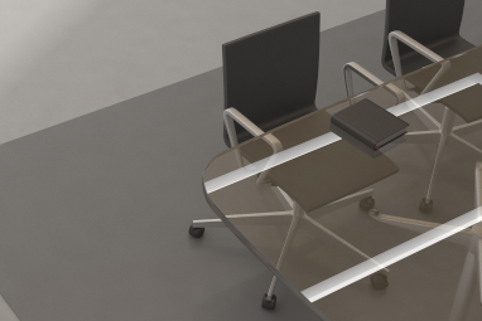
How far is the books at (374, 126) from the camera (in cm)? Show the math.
Opposite edges: (339, 110), (394, 142)
Physical size ~ 19.8 cm
Size in pixels = sqrt((394 - 339)**2 + (142 - 110)**2) = 64 px
Focal length ~ 1120 px
Depth = focal length * physical size / size in pixels = 1120 * 19.8 / 64 = 346.5 cm
